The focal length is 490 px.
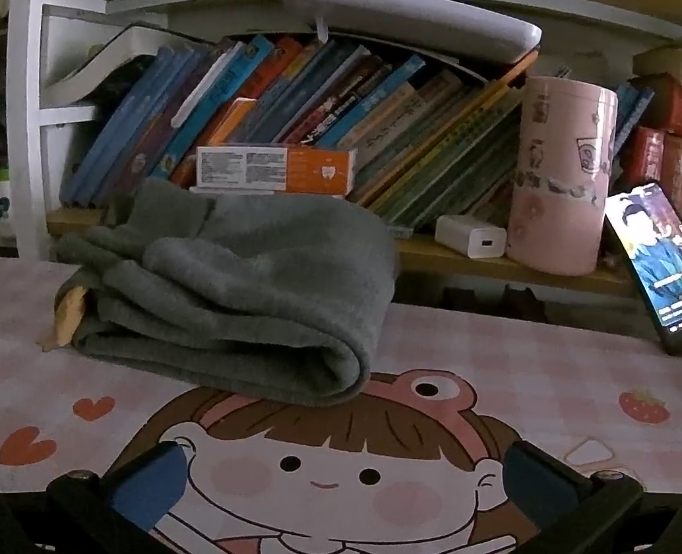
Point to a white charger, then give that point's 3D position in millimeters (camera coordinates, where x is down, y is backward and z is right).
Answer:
(475,236), at (-35, -403, 112)

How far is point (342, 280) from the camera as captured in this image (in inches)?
10.89

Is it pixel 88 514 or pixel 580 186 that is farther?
pixel 580 186

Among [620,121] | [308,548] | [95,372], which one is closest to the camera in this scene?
[308,548]

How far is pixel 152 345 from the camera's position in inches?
10.82

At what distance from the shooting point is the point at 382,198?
47.0 cm

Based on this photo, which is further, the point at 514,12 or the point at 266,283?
the point at 514,12

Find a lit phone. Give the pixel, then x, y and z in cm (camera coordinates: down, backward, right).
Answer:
[666, 269], at (-1.4, -36.4, 28.4)

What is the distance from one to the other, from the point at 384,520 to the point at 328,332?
95 millimetres

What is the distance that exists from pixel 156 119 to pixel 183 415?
0.380 meters

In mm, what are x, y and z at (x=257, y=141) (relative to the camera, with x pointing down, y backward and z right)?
(-139, -483, -84)

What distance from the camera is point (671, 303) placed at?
35.0 cm

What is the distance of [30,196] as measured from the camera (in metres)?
0.461

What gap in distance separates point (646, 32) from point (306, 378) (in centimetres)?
49.5

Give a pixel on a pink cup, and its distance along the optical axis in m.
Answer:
[564, 180], 0.358 m

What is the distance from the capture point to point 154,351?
0.273 meters

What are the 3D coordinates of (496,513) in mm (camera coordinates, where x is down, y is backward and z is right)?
(99, -184, 66)

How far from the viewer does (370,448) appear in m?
0.226

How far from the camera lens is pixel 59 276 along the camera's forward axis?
43.2 centimetres

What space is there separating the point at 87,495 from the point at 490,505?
6.68 inches
